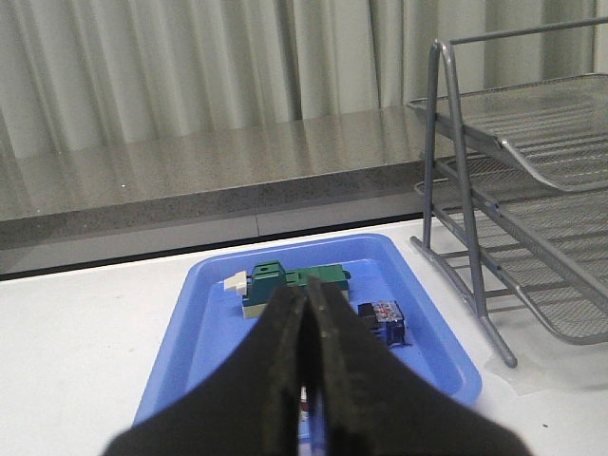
So how far away from us is point (135, 91) in this picture? -> 126.2 centimeters
What depth does the camera see point (263, 51) at? -> 124.1 centimeters
Is the camera closer to point (307, 361) than to point (74, 362)? -> yes
Tell me the distance between point (31, 316) and point (135, 91). -> 80.4 centimeters
Estimate the camera's range to point (31, 316). -> 60.5 centimeters
is point (285, 126) closer than 300 centimeters to the camera -> yes
Point (450, 47) is how far from the camera? -> 43.6 centimeters
How much distance lies between point (285, 126) and point (450, 47), point to point? -> 79.5 centimeters
